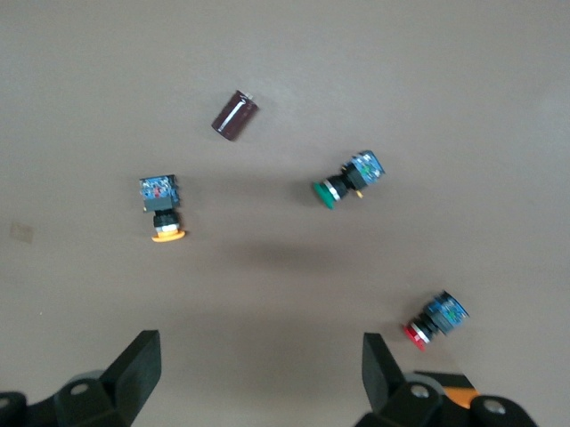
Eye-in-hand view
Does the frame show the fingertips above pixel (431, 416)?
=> yes
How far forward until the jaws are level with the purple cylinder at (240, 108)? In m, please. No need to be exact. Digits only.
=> 0.24
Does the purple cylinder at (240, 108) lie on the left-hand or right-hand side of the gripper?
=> left
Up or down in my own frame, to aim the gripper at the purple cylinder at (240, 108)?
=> up
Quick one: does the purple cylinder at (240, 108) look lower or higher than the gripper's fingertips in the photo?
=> higher
